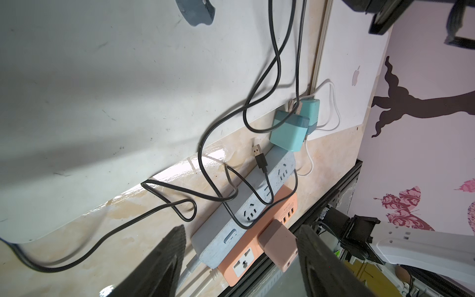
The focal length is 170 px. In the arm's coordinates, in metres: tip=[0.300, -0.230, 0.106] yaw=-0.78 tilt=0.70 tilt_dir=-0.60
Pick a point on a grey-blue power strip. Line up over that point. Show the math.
Grey-blue power strip: pixel (220, 233)
Going straight down, the gripper lands at: (178, 172)
Error right in the image ≈ 0.029 m
Error up in the image ≈ -0.075 m
Image right, in the arm's axes = (cos(yaw), sin(yaw)) = (cos(-0.78), sin(-0.78)) = (0.711, -0.703)
Image up, in the arm's axes = (-sin(yaw), cos(yaw)) = (0.703, 0.711)
Move = error right · image right + error up · image up = 0.029 · (0.711, -0.703) + (-0.075) · (0.703, 0.711) = (-0.032, -0.074) m
New position = tip + move = (0.300, -0.230) + (-0.032, -0.074) = (0.268, -0.304) m
Distance to move = √((-0.032)² + (-0.074)²) = 0.081 m
Lined up already (within 0.02 m)? 0.081 ≥ 0.02, so no
